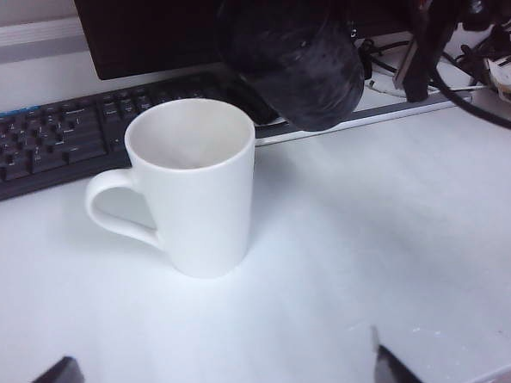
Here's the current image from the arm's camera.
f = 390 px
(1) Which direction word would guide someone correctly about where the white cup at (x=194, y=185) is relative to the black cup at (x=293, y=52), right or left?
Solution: left
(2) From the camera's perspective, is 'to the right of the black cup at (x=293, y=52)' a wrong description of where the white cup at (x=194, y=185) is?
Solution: yes
